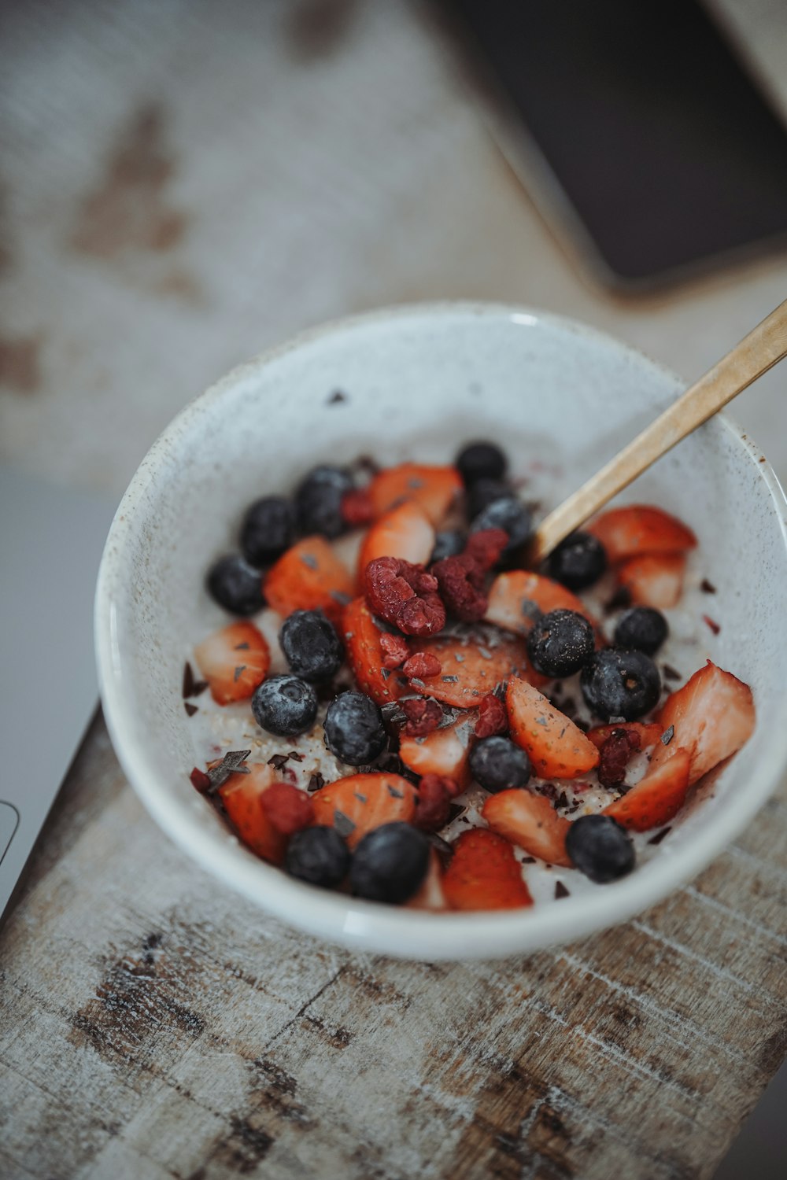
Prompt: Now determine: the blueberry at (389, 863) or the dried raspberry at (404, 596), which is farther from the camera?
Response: The dried raspberry.

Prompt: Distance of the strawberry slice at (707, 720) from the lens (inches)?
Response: About 8.7 inches.

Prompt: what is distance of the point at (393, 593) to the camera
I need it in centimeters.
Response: About 23.4 centimeters.

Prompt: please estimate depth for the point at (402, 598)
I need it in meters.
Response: About 0.233 meters.

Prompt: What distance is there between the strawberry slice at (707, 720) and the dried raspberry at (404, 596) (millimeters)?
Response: About 66 millimeters.

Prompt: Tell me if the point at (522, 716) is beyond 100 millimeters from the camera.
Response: Yes.

